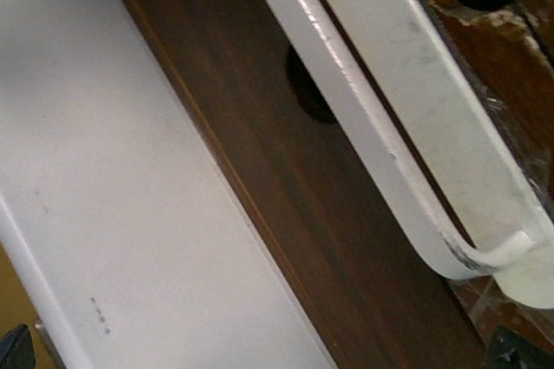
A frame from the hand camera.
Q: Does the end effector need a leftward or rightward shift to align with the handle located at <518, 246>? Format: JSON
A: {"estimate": "right"}
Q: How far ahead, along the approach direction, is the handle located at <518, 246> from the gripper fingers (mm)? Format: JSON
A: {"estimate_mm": 68}
